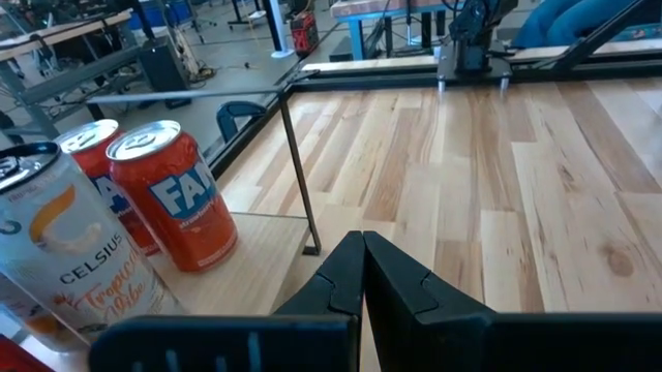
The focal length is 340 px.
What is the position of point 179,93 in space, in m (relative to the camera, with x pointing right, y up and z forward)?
(-0.130, 0.081, 0.282)

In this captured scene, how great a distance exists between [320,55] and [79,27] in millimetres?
2167

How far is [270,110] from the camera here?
0.649m

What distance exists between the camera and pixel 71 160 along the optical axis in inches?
6.93

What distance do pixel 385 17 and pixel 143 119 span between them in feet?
8.702

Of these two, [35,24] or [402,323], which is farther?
[35,24]

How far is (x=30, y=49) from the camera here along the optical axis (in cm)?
258.4

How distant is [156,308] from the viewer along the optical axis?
228 millimetres

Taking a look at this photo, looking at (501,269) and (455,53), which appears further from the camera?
(455,53)

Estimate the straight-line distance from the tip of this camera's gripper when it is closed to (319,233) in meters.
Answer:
0.274

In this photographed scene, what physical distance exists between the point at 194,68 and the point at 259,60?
721 mm

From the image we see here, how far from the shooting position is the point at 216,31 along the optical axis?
5.203m

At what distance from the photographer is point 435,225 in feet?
1.180

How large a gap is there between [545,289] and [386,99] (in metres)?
0.443

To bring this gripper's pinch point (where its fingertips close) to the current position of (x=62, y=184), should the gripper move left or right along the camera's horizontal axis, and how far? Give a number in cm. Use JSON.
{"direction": "left", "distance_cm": 14.5}

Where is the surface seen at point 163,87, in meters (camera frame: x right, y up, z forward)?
(-1.668, 1.003, 3.281)

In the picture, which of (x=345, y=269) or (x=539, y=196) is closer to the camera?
(x=345, y=269)

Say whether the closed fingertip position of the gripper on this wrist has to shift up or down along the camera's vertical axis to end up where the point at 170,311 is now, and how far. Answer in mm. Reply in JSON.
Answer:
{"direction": "down", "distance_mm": 70}

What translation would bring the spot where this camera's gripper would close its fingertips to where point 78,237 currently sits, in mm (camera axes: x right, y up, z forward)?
(-144, -6, 65)

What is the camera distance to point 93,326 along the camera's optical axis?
0.200 m

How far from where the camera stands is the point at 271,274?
28.5 centimetres

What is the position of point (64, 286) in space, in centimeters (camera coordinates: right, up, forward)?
(-14.5, -5.3, 17.8)

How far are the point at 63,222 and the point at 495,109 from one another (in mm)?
560

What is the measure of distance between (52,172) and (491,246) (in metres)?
0.340

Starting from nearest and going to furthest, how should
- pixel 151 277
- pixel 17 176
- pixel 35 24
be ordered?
1. pixel 17 176
2. pixel 151 277
3. pixel 35 24

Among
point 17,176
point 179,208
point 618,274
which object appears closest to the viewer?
point 17,176

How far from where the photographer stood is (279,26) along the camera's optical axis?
3707 mm
